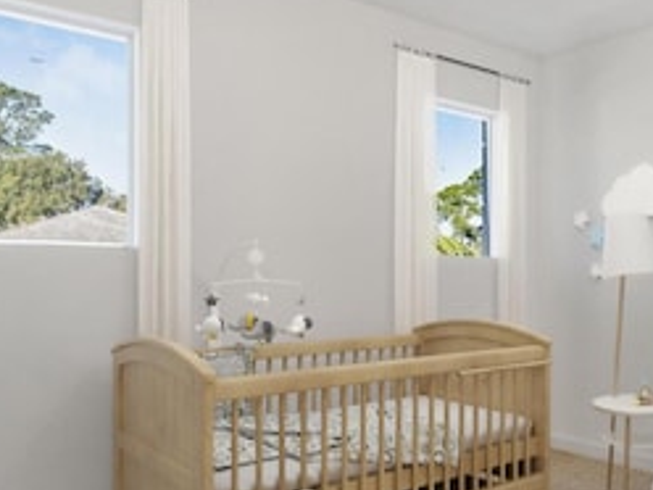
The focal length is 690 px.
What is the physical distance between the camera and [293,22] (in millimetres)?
3577

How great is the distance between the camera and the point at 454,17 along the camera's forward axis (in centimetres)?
387

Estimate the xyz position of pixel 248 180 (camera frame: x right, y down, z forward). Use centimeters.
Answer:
(-30, -29, 345)

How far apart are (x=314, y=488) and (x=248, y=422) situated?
0.57 metres

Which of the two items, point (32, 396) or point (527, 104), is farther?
point (527, 104)

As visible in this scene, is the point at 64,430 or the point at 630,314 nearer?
the point at 64,430

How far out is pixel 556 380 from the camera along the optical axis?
168 inches

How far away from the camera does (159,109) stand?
3.21m

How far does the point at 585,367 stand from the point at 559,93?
1.77 meters

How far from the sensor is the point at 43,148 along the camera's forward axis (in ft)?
10.5

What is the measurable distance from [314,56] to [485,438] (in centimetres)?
205

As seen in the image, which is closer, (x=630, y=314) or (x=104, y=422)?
(x=104, y=422)

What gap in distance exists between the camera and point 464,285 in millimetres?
4072

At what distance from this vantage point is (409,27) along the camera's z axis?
391 cm

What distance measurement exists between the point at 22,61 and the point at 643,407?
2892mm

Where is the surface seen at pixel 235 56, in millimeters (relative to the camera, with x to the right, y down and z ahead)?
(-349, -849, 3440)

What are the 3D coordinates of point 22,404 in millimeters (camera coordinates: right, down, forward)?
(-1055, 603, 3009)

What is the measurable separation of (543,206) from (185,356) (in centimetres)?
278

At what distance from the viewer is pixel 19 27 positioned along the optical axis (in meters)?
3.19

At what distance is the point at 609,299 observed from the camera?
3.91m

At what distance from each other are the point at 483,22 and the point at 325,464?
2665mm
